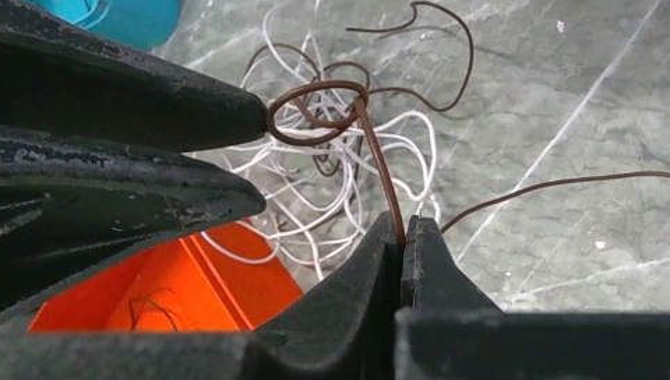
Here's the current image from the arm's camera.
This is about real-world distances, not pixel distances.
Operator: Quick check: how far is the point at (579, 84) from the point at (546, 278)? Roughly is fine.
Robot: Around 0.09 m
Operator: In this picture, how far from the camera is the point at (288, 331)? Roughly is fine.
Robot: Around 0.08 m
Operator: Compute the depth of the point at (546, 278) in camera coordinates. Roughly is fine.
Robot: Around 0.28 m
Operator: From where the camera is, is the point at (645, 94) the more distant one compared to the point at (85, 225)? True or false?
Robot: True
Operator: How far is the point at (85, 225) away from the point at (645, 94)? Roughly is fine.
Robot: Around 0.23 m
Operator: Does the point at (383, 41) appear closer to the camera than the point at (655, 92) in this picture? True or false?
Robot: False
